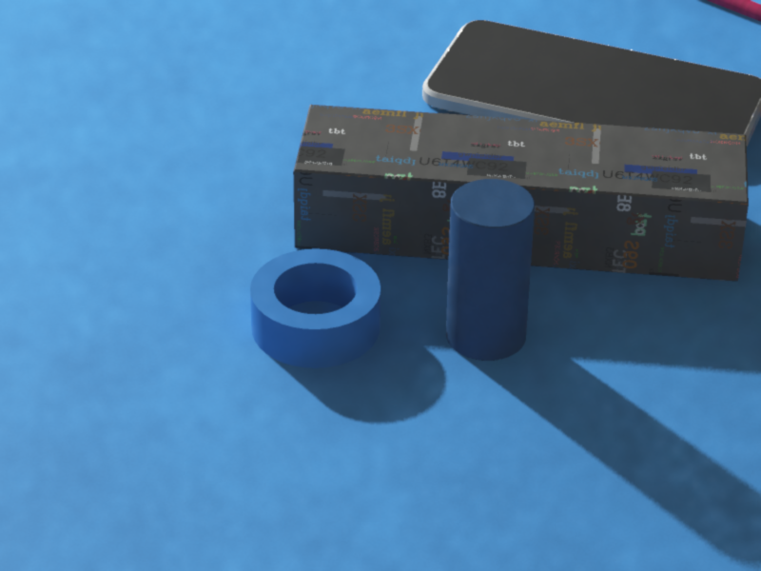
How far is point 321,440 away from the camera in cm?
80.4

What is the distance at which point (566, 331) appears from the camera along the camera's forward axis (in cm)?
85.5

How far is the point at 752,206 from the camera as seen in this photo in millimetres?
921

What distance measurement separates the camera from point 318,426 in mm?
810

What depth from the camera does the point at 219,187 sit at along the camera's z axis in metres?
0.928

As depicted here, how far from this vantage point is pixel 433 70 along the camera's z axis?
98.8 centimetres

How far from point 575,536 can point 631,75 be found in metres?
0.288

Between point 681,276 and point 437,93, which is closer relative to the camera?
point 681,276

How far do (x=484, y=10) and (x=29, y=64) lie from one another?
215mm

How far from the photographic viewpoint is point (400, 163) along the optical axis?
875 mm

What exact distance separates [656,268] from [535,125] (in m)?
0.077

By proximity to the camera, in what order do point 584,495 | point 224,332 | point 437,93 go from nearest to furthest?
point 584,495 < point 224,332 < point 437,93

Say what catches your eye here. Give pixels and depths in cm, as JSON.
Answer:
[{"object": "phone", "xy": [586, 83], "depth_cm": 98.0}, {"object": "box", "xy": [567, 172], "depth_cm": 87.1}]

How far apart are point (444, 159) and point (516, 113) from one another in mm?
94

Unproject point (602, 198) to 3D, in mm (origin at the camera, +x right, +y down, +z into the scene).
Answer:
(87, -34, 863)

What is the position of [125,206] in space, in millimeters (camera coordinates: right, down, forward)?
(-106, -33, 917)

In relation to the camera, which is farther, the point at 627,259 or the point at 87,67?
the point at 87,67

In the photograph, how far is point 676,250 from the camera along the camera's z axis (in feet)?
2.868
